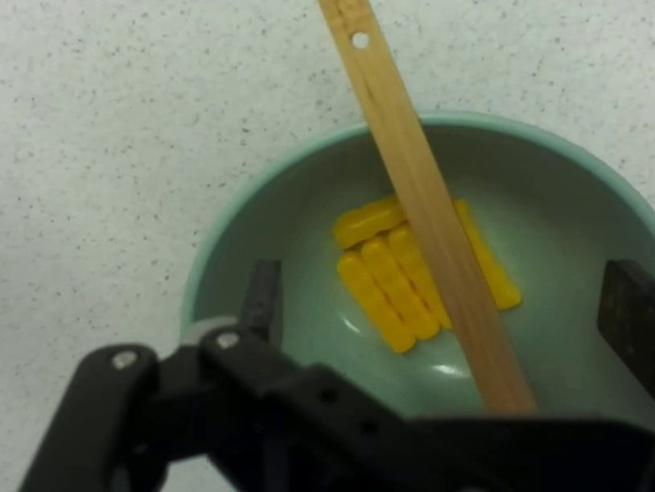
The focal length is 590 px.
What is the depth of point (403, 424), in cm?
8.6
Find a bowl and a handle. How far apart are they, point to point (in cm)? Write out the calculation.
Bowl: at (579, 234), depth ≈ 20.7 cm
Handle: at (426, 198), depth ≈ 15.6 cm
Difference across the image ≈ 6.4 cm
Depth difference = 20.7 - 15.6 = 5.1 cm
Straight-line distance = √(difference across the image² + depth difference²) = √(6.4² + 5.1²) = 8.2 cm
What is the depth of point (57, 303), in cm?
30.7
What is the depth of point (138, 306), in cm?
30.2
